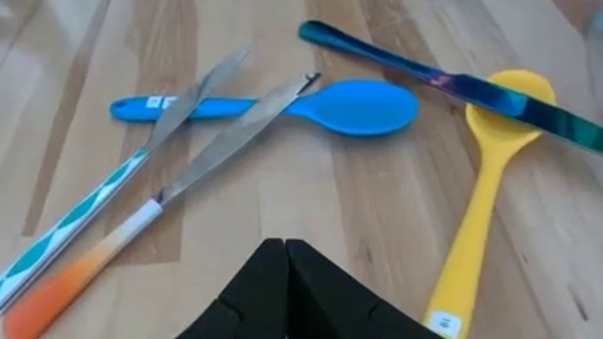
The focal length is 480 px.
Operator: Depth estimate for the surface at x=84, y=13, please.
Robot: That's 42.2cm.
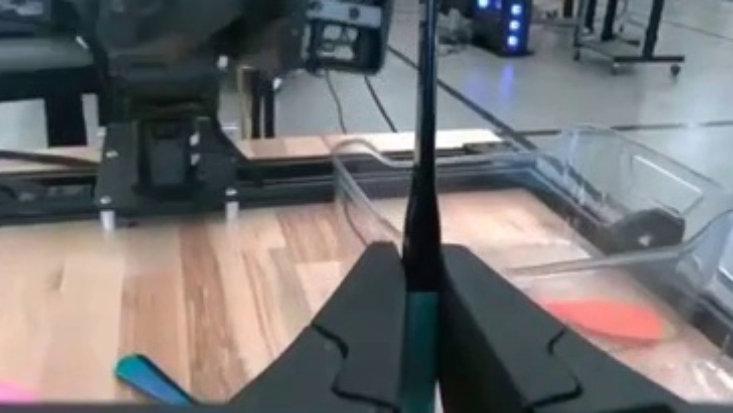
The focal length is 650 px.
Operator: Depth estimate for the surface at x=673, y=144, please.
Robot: That's 341.6cm.
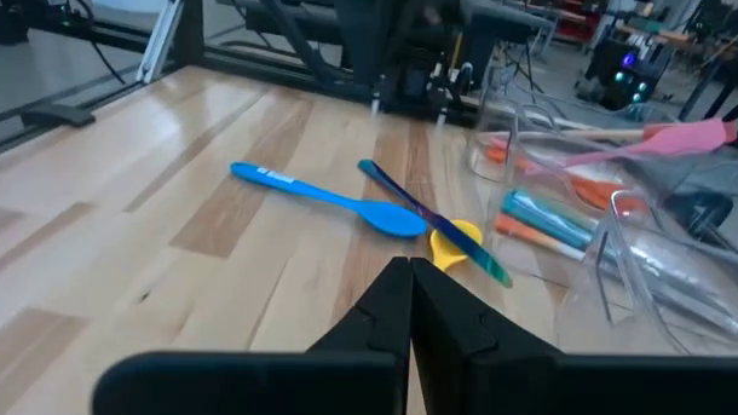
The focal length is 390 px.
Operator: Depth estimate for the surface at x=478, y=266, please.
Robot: That's 34.7cm.
